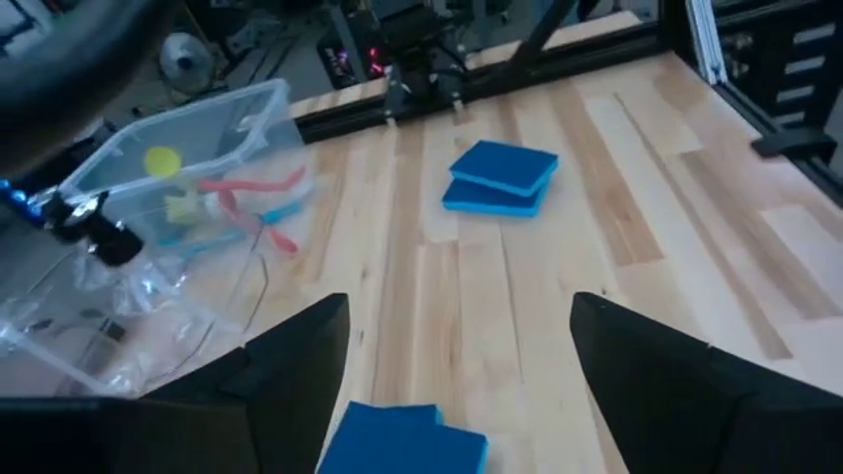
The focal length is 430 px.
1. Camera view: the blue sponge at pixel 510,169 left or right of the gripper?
Right
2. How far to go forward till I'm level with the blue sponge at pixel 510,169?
367 mm
